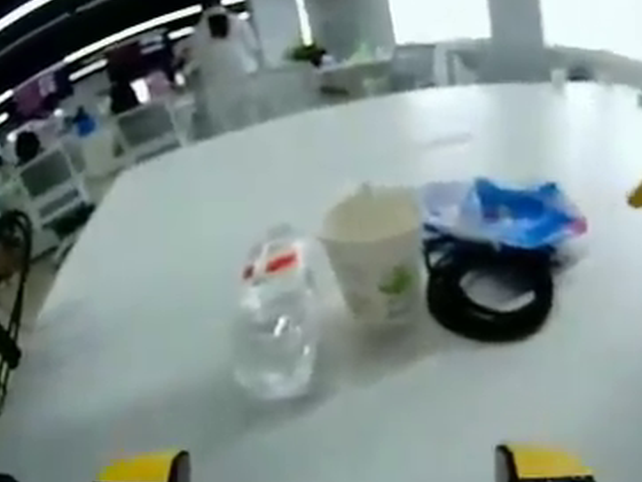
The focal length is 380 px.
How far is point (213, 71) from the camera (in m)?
2.088
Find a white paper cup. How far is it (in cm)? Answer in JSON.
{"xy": [375, 295], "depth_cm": 24.4}
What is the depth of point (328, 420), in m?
0.218
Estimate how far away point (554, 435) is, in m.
0.178
